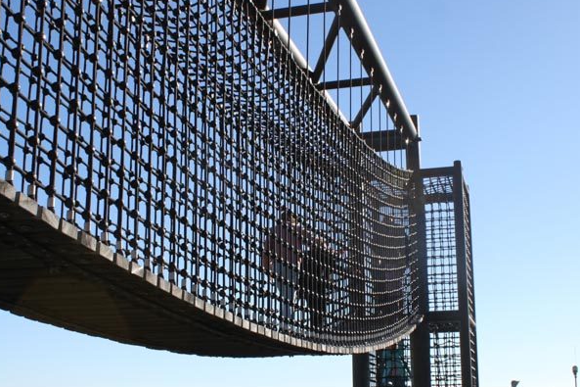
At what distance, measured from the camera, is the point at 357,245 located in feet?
29.3

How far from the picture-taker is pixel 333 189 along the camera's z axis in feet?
27.0

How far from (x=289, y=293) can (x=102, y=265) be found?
298 centimetres

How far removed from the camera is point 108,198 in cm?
381

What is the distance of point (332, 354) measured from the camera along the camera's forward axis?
23.5ft

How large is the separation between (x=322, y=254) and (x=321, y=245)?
0.08 meters

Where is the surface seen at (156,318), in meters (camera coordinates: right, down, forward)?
(-0.70, 0.66, 4.59)

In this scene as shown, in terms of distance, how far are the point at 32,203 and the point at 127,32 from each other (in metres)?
1.64

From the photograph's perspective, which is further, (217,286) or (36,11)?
(217,286)

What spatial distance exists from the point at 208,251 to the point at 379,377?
322 inches

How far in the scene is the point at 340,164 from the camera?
8648 mm

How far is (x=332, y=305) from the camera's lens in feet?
25.1

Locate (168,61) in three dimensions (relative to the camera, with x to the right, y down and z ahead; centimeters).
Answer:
(-69, -75, 501)

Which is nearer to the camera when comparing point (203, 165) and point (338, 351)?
point (203, 165)

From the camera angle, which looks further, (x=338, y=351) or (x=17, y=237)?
(x=338, y=351)

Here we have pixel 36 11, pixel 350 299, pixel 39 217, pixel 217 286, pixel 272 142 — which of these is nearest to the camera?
pixel 39 217

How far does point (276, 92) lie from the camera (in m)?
7.06

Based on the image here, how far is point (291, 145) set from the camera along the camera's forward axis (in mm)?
7186

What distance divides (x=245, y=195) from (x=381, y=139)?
6326mm

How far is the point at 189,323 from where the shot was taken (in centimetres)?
475

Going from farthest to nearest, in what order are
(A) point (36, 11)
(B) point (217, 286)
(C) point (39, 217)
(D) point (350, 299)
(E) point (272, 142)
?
1. (D) point (350, 299)
2. (E) point (272, 142)
3. (B) point (217, 286)
4. (A) point (36, 11)
5. (C) point (39, 217)

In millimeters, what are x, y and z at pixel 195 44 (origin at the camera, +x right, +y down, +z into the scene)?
(-587, -918, 5462)

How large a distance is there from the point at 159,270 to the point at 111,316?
0.49 meters
